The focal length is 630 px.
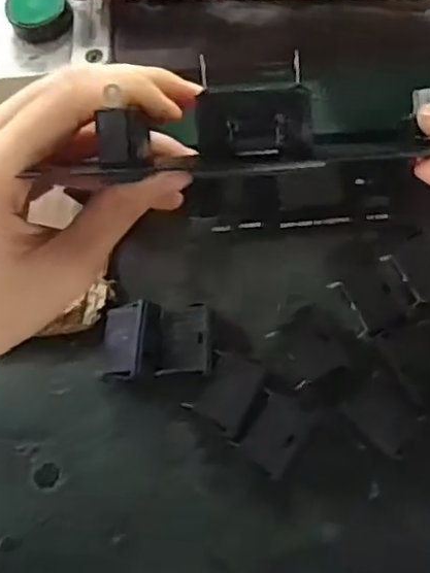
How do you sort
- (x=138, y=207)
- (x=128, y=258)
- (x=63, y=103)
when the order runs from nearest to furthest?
(x=63, y=103), (x=138, y=207), (x=128, y=258)

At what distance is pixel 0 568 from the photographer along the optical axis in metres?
0.298

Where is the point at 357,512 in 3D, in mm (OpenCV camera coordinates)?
(64, 100, 286)

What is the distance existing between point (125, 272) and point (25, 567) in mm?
136

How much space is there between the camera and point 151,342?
31.2 cm

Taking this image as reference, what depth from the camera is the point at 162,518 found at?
0.981ft

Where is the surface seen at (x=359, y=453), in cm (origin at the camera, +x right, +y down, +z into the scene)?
(6.7, 7.6, 29.0)

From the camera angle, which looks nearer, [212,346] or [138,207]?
[138,207]

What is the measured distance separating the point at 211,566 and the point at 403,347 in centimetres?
12.8

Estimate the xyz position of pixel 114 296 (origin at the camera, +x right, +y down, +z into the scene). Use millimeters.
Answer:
(-48, 4, 325)

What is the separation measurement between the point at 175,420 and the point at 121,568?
0.064 meters

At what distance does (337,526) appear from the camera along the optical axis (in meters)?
0.285

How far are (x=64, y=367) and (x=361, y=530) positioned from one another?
157 millimetres

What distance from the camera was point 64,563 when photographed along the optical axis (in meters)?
0.297

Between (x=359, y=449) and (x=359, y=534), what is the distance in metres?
0.035

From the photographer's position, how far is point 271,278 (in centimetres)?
32.4

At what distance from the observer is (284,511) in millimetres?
288

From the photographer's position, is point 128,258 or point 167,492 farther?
point 128,258

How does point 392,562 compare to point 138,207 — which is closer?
point 138,207

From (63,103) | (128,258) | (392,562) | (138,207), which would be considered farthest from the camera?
(128,258)

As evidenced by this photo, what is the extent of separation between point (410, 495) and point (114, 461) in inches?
5.33

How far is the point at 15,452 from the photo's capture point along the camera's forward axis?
0.312m

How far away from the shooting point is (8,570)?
298 mm
